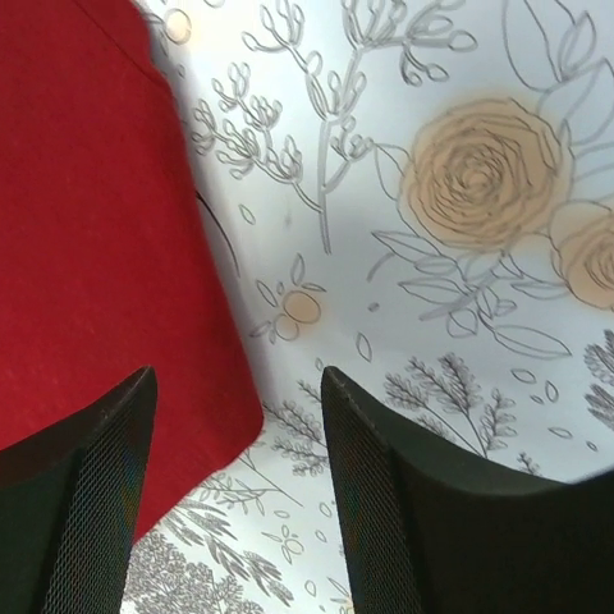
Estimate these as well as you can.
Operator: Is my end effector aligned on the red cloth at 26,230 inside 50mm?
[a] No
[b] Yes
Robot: a
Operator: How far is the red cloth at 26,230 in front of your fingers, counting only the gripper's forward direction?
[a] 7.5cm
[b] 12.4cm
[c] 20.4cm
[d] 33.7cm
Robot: a
